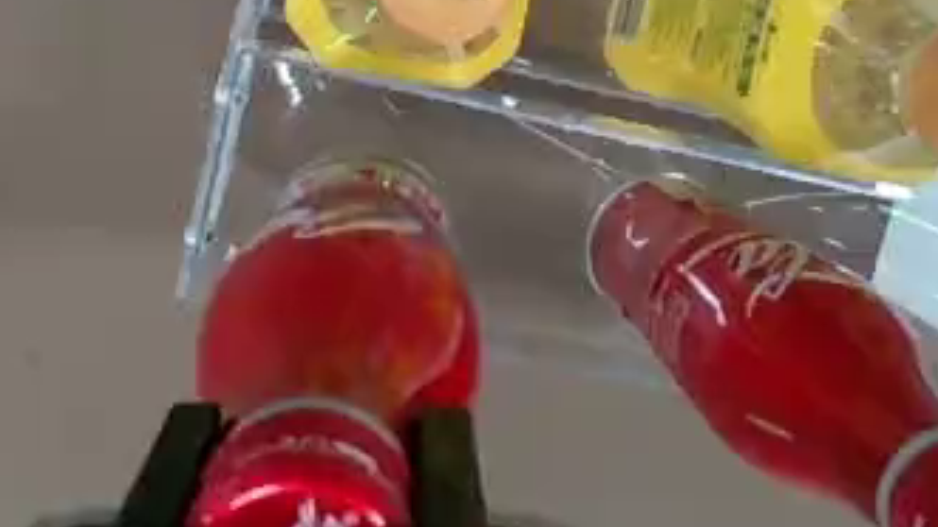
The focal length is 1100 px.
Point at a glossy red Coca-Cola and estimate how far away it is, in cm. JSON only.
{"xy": [789, 352], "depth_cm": 24.1}
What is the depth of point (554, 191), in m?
0.549
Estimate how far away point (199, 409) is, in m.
0.144
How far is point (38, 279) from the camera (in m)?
0.540
